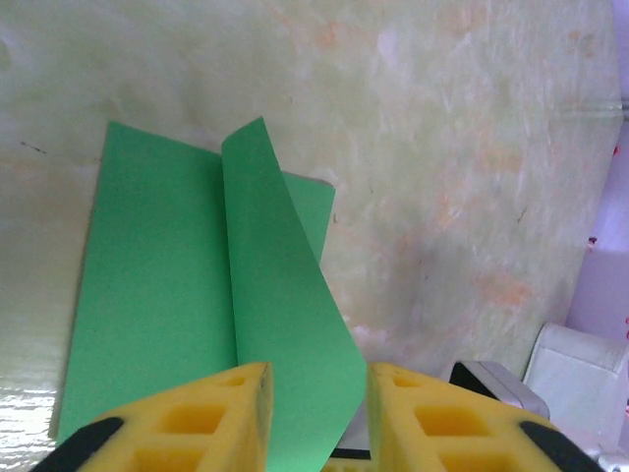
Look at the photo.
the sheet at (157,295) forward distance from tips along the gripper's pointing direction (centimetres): 3.3
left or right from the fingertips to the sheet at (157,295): left
